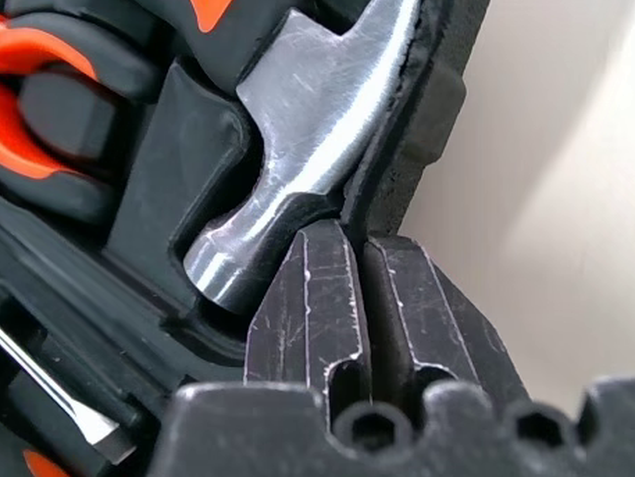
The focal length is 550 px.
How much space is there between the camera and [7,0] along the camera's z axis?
16.8 cm

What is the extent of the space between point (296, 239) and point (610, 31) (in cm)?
10.7

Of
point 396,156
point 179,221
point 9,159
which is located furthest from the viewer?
point 9,159

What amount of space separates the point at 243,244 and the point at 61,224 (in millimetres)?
53

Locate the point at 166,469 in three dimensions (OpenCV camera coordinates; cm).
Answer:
(-1.0, 1.5, 3.5)

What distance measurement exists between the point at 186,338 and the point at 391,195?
0.047 metres

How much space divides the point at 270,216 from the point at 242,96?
0.073 feet

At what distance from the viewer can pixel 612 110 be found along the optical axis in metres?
0.132

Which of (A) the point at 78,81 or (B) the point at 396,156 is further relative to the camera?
(A) the point at 78,81

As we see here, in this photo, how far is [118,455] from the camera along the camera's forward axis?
0.356ft

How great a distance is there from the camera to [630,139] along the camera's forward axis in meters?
0.129

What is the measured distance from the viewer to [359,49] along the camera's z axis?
84mm

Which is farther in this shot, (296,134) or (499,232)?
(499,232)

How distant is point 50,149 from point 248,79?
72mm

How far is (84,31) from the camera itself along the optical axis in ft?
0.417

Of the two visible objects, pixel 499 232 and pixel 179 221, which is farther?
pixel 499 232

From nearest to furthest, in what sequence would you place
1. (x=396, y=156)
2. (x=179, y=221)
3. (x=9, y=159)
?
(x=396, y=156) < (x=179, y=221) < (x=9, y=159)

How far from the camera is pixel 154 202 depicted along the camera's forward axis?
0.109 metres

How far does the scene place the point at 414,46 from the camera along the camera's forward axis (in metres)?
0.082

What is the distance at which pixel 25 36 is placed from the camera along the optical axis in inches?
6.18

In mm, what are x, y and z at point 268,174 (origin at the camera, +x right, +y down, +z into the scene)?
(-8, -11, 94)

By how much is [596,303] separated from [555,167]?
0.034 m

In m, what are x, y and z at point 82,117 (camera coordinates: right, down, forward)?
(-0.052, -0.027, 0.121)
